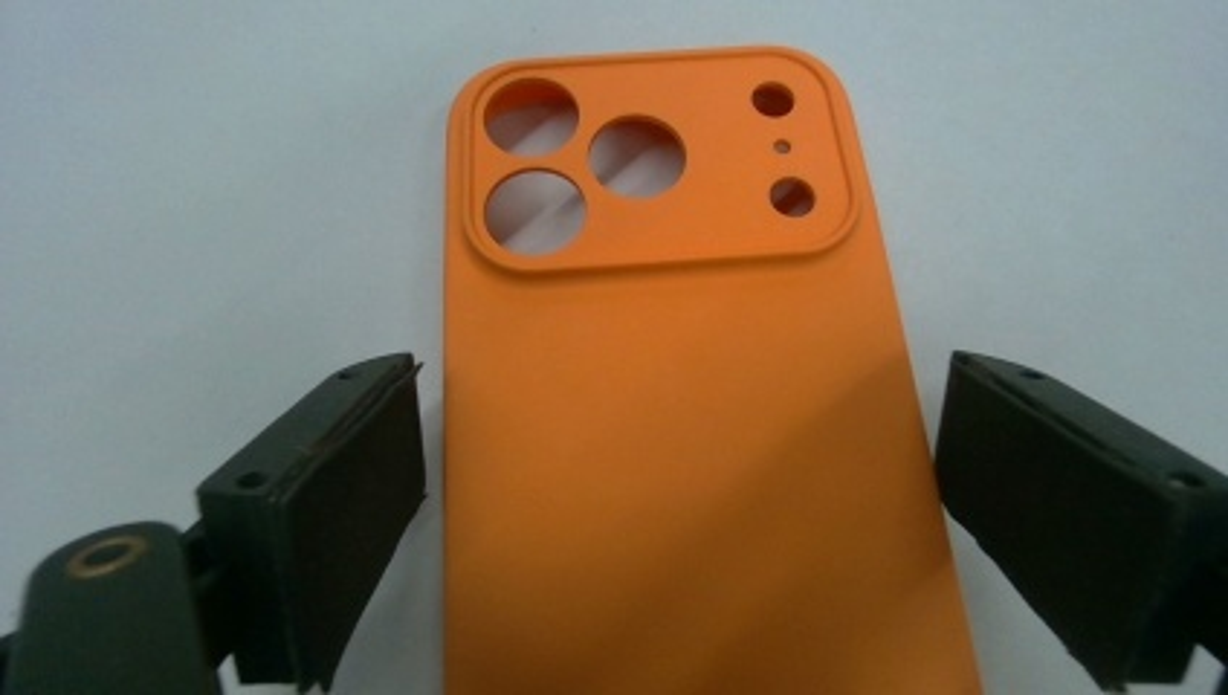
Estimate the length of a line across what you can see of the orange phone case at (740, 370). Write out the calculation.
Real size ~ 6.8 cm
Edges: (447, 370), (910, 370)
Size in pixels = 910 - 447 = 463 px
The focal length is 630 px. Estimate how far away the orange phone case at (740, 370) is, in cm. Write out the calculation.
Distance = focal length * real size / size in pixels = 630 * 6.8 / 463 = 9.3 cm
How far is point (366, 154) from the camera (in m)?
0.125
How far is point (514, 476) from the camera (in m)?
0.088
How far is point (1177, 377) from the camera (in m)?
0.112
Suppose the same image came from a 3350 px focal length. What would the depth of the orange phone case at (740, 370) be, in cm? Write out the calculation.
Distance = focal length * real size / size in pixels = 3350 * 6.8 / 463 = 49.2 cm
